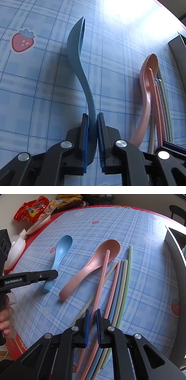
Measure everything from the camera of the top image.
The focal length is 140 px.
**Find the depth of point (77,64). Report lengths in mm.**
About 124 mm

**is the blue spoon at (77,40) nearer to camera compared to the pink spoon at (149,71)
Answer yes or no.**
Yes

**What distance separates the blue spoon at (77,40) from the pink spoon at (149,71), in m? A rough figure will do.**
About 0.11 m

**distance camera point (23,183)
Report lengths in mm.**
About 50 mm

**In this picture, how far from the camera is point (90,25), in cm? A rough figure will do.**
About 17 cm

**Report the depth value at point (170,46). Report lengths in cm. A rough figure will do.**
About 28 cm

